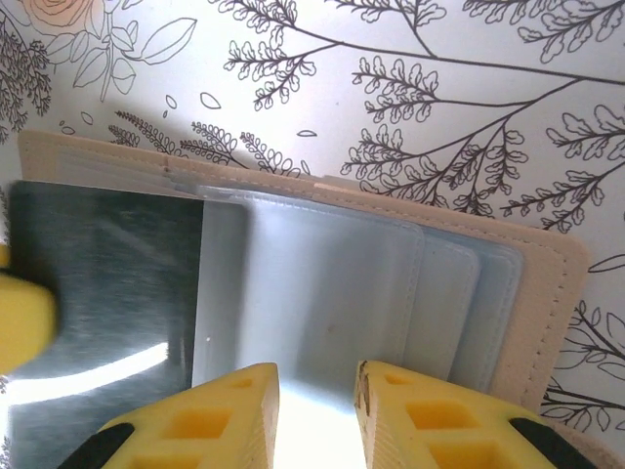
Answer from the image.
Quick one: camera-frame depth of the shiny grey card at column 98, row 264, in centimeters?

8.9 centimeters

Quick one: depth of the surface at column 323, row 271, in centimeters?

9.2 centimeters

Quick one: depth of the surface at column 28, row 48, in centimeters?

12.3 centimeters

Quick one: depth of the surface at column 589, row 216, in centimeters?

7.3 centimeters

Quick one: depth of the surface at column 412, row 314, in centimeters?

8.8 centimeters

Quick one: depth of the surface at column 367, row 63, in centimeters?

8.3 centimeters

